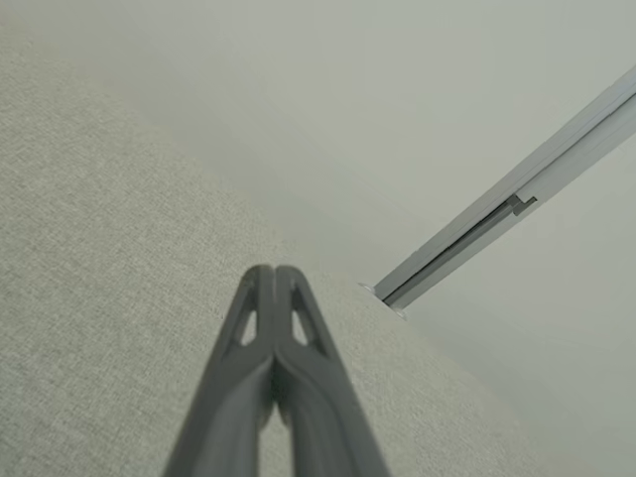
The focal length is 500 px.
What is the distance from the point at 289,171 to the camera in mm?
741

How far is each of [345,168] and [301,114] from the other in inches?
3.94

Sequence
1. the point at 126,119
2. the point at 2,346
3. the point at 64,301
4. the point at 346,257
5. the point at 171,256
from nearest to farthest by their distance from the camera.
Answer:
the point at 2,346 → the point at 64,301 → the point at 171,256 → the point at 126,119 → the point at 346,257

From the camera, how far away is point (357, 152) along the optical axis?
2.352ft

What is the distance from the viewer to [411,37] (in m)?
0.642

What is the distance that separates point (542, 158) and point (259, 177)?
1.307ft

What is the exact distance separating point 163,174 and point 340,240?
0.444 metres

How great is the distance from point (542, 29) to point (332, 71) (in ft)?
0.857

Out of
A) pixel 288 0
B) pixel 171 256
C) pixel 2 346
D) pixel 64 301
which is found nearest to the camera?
pixel 2 346

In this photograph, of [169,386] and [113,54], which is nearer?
[169,386]

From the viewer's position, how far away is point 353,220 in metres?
0.765

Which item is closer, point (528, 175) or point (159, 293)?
point (159, 293)

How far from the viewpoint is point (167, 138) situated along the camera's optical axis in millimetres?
433

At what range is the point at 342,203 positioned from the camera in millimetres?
755

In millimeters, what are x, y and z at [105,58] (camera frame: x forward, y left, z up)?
(695, 305, 258)

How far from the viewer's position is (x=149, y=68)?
27.40 inches

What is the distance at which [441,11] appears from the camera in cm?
62.6

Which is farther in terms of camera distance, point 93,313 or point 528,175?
point 528,175

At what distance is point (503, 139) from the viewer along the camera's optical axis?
2.258ft

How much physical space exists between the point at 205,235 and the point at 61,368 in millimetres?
157

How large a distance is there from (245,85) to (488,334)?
0.551 m

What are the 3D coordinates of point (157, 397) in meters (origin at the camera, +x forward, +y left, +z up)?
(0.222, 0.073, -0.073)

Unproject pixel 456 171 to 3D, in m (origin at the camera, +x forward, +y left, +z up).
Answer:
(0.715, -0.193, 0.094)
